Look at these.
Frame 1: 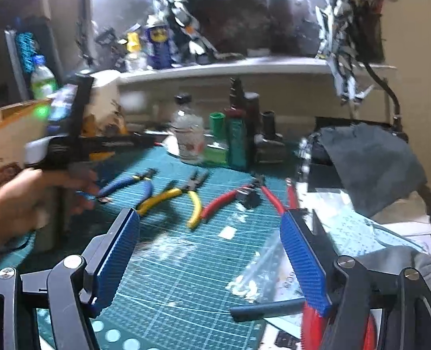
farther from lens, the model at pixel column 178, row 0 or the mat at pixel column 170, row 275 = The model.
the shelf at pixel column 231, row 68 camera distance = 38 cm.
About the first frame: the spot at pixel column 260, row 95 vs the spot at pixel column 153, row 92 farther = The spot at pixel column 153, row 92.
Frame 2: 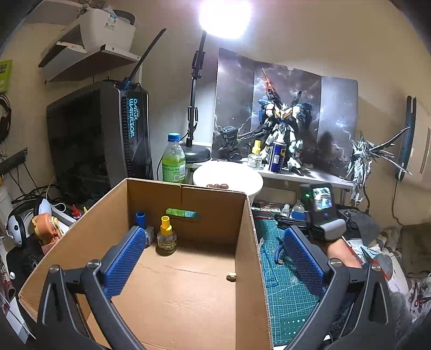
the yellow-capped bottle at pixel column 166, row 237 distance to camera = 33 cm.
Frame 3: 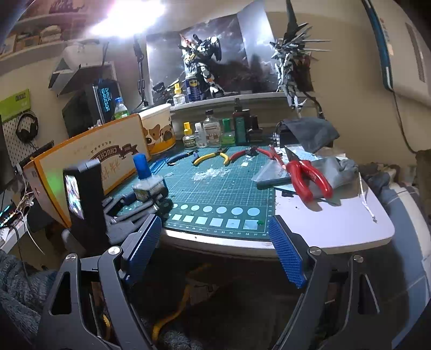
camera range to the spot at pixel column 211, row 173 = 34 cm.
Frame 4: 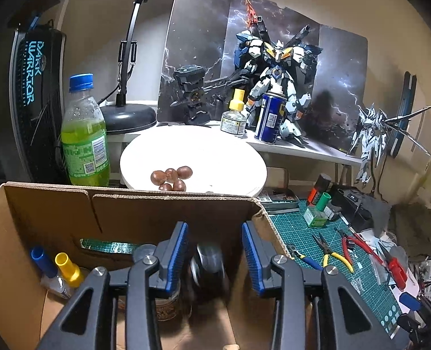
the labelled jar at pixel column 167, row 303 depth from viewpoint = 12 cm.
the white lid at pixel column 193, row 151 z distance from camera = 25 cm.
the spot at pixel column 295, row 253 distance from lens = 27 cm.
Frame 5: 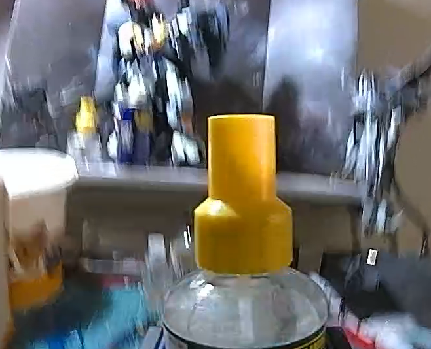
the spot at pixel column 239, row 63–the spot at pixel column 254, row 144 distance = 60 cm.
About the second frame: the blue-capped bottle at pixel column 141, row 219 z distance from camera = 34 cm.
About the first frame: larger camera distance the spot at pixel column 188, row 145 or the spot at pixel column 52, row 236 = The spot at pixel column 188, row 145.
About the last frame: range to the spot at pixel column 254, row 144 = 9 cm.
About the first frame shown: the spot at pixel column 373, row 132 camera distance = 27 cm.
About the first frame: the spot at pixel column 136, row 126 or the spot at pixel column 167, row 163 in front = The spot at pixel column 167, row 163.
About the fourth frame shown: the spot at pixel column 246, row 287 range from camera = 13 cm.
